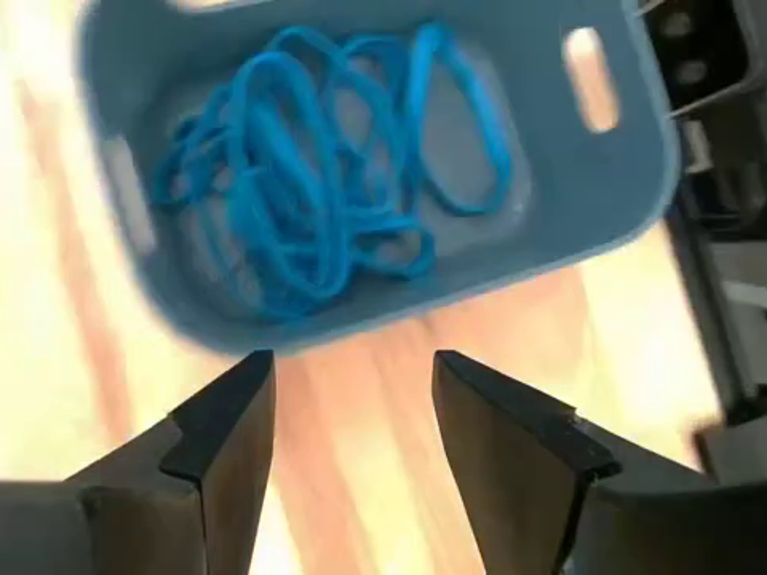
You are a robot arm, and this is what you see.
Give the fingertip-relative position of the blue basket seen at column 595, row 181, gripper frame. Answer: Shift 8.3 centimeters to the right, 3.2 centimeters up and 7.5 centimeters forward.
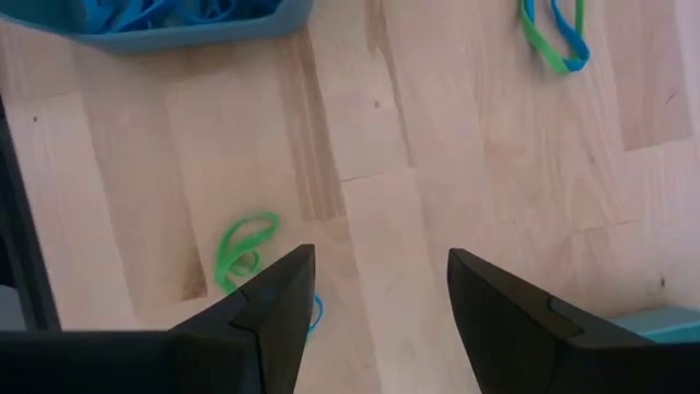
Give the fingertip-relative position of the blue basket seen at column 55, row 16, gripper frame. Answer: Shift 16.4 centimeters to the left, 8.0 centimeters up and 10.7 centimeters forward.
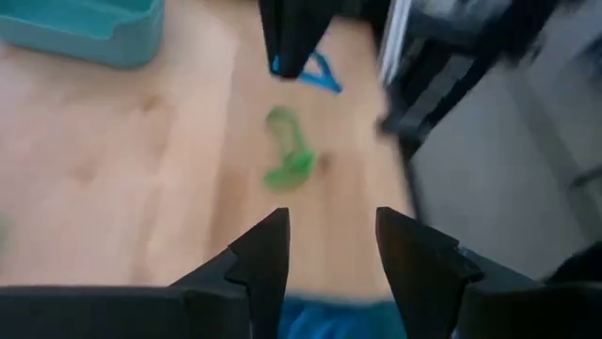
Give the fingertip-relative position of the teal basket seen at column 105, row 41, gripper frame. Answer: Shift 18.4 centimeters to the left, 7.3 centimeters up and 19.0 centimeters forward.
